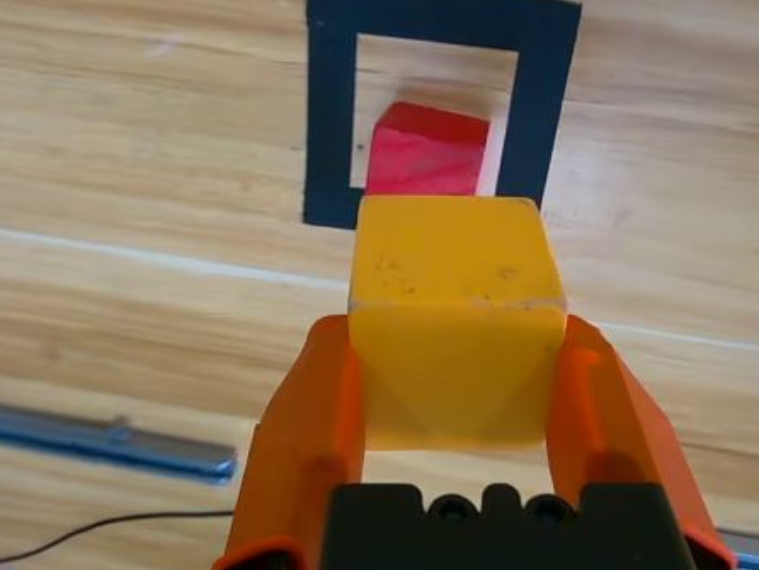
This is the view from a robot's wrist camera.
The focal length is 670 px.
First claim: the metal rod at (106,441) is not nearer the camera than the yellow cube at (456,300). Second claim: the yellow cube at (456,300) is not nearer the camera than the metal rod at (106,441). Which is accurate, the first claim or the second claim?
the first claim
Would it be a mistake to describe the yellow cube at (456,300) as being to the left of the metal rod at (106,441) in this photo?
yes
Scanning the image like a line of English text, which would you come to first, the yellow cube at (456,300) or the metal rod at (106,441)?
the metal rod
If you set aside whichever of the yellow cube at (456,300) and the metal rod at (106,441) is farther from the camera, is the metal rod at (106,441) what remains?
no
